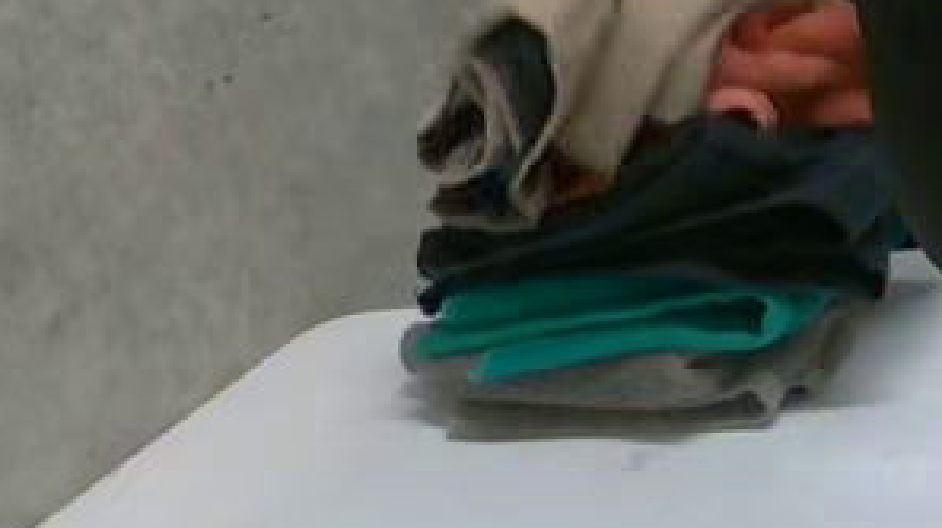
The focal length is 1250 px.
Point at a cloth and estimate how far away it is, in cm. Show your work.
Location: (794, 65)
Edges: (781, 7), (790, 125)
Size in the image = √((790 - 781)² + (125 - 7)²) = 118 px
True size ≈ 5.7 cm
Distance = focal length × true size / size in the image = 1250 × 5.7 / 118 = 60.4 cm
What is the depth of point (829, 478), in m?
0.515
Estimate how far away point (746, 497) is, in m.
0.524
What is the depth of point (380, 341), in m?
0.901
